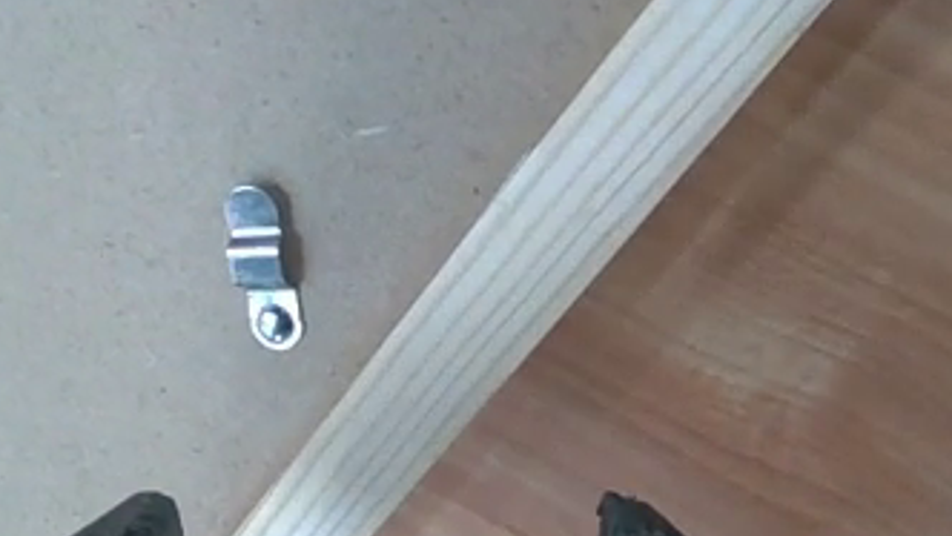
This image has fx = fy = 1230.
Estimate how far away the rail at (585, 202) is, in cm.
14.3
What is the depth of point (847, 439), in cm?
15.8
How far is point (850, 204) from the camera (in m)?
0.148
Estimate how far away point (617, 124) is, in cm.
14.2
